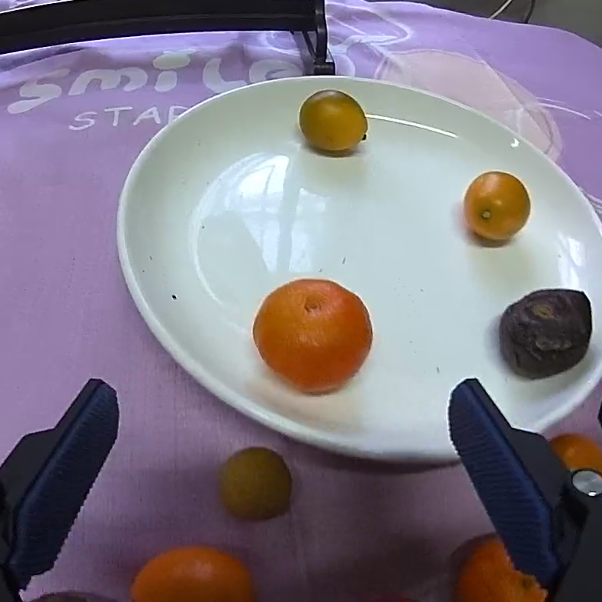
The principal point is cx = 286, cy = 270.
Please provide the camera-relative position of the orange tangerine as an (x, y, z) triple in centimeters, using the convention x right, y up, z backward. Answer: (1.1, -2.5, -16.2)
